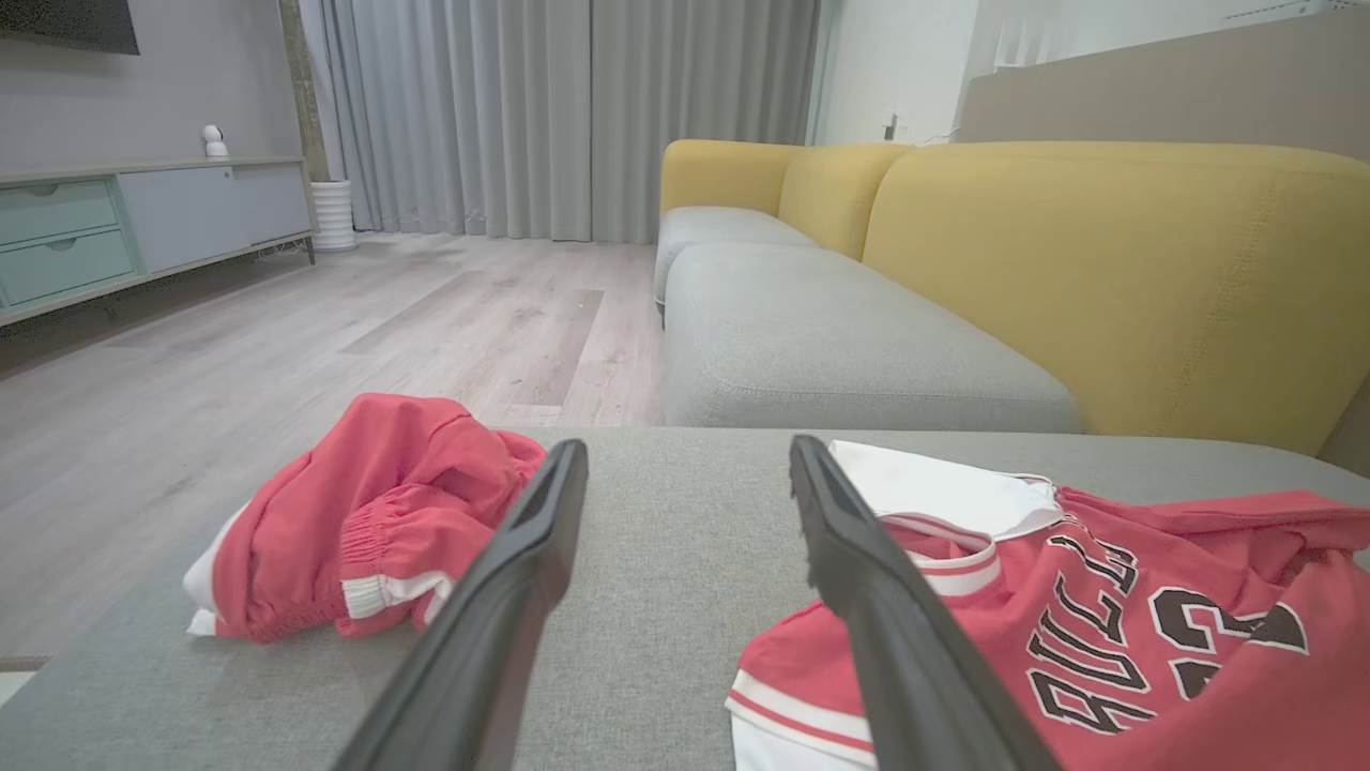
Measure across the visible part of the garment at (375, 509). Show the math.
Physical size ~ 14.0 cm
Endpoints: (275, 640), (457, 404)
Size in pixels = sqrt((457 - 275)**2 + (640 - 404)**2) = 298 px
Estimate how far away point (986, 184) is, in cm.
105.1
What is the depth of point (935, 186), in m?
1.25
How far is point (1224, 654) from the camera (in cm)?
25.0
